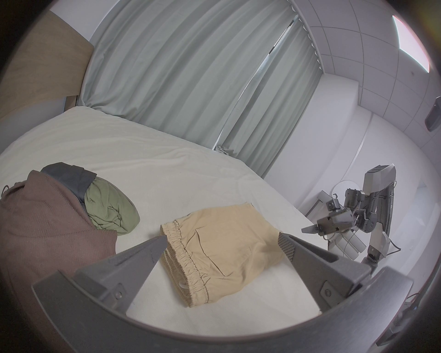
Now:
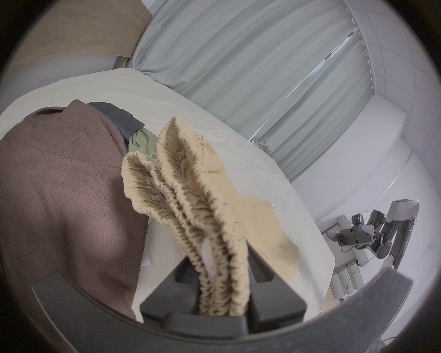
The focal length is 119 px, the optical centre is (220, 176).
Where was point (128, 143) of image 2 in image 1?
[85, 202]
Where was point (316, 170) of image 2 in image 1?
[284, 159]
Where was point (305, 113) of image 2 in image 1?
[260, 110]
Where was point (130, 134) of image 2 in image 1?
[84, 192]
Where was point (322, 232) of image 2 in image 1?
[306, 215]
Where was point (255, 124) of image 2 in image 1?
[214, 133]
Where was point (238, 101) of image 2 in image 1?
[192, 114]
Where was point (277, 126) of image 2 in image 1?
[236, 129]
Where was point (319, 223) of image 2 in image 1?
[301, 206]
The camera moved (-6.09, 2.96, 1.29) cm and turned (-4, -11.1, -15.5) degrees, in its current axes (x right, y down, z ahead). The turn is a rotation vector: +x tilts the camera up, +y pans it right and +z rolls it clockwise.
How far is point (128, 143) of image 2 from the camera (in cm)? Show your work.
Same point in image 1: (85, 202)
Lens distortion: too large to triangulate
Depth by eye ≈ 17.7 cm
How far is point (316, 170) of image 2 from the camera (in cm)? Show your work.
Same point in image 1: (284, 159)
Lens distortion: too large to triangulate
Depth by eye ≈ 174.2 cm
